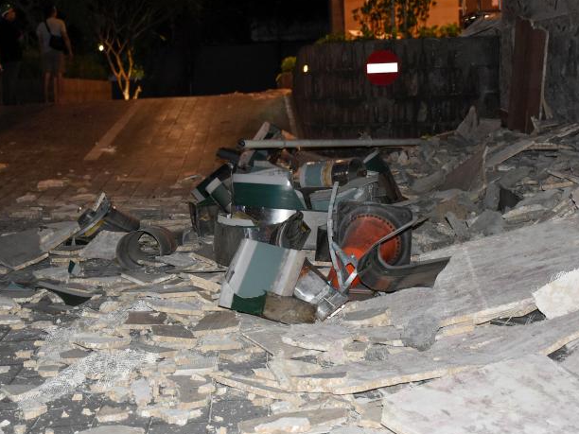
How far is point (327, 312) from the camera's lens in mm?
4591

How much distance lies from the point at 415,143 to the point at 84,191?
3.69m

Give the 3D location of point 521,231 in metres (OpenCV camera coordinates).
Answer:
(1.31, 0.08, 5.00)

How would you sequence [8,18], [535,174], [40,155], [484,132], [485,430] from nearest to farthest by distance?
[485,430] → [535,174] → [484,132] → [40,155] → [8,18]

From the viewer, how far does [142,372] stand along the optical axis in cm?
396

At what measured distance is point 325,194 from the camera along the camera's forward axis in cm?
568

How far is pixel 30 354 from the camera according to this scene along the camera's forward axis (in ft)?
14.1

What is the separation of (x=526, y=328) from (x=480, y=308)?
0.89 feet

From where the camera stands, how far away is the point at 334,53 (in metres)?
11.3

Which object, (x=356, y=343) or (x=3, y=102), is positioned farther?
(x=3, y=102)

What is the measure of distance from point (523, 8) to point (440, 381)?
7501 mm

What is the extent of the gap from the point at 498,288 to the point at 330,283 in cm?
97

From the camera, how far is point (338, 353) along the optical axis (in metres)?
3.98

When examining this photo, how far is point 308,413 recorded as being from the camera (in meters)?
3.40

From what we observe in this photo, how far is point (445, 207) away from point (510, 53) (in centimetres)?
482

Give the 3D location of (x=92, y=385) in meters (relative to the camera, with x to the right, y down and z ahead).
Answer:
(-0.87, 0.75, 3.84)

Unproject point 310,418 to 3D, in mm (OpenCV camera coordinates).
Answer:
(80, 768, 3345)

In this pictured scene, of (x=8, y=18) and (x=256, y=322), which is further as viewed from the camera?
(x=8, y=18)

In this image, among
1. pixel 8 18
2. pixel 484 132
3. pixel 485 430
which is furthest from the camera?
pixel 8 18

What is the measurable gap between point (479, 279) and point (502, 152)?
282 centimetres

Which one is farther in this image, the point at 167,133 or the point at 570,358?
the point at 167,133

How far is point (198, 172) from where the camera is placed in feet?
35.1

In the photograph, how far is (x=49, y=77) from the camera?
1830cm
